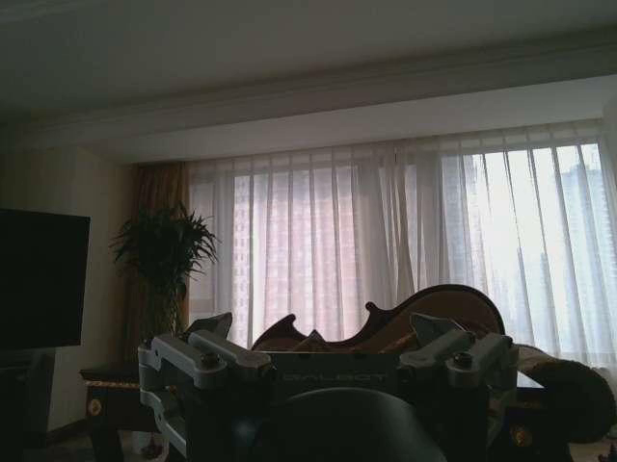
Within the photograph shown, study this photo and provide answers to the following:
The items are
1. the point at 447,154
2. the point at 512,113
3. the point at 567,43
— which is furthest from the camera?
the point at 447,154

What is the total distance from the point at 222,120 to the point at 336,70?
863mm

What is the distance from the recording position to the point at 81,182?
299.5 cm

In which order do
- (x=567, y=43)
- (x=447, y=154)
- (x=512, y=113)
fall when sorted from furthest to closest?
(x=447, y=154) > (x=512, y=113) > (x=567, y=43)

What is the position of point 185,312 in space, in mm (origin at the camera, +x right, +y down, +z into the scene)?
(-1055, 700, 3357)

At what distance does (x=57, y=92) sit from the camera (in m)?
2.658

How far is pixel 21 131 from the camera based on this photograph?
3.103 metres

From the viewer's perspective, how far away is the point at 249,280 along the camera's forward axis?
11.013 feet

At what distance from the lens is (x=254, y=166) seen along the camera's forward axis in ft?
11.565

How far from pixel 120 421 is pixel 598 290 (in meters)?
3.138

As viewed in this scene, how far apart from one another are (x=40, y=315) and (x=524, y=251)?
349.7cm

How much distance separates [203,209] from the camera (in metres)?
3.590

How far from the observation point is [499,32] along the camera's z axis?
2087 millimetres

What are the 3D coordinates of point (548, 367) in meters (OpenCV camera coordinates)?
(0.949, 0.520, 1.454)

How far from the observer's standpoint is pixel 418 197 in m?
3.144

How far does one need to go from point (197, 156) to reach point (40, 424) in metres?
2.357

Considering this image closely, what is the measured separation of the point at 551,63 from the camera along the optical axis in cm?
217.4

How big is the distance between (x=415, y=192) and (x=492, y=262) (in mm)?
813

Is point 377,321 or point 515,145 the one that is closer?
point 377,321

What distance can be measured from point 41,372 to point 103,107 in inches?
79.82

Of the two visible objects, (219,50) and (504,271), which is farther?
(504,271)

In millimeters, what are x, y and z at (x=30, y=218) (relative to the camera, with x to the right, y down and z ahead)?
(-1860, -102, 2542)
